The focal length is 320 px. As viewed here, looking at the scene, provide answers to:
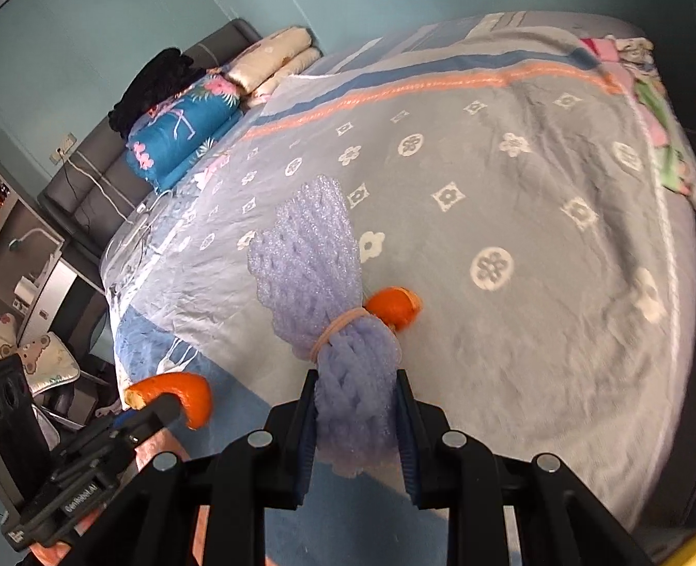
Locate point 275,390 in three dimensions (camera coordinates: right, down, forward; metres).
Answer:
(-0.081, 0.118, 0.330)

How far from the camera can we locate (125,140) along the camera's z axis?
1336mm

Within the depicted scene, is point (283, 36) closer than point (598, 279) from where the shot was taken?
No

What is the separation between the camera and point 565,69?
0.347 meters

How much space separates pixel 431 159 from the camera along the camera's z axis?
409mm

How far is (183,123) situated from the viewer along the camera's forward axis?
1187 mm

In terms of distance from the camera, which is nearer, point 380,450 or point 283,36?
point 380,450

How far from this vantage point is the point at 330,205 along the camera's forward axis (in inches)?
5.24

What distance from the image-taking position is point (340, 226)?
0.132 metres

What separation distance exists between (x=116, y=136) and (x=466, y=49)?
1.905 m

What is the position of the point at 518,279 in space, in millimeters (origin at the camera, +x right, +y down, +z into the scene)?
(156, -5, 262)

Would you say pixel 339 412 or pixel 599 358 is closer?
pixel 339 412

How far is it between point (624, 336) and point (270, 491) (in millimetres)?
261

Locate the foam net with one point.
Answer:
(324, 294)

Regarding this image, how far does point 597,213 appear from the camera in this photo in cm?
24.4

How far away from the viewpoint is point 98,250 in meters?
1.478

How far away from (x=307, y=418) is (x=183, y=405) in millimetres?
127

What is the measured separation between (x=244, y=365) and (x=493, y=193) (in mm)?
370
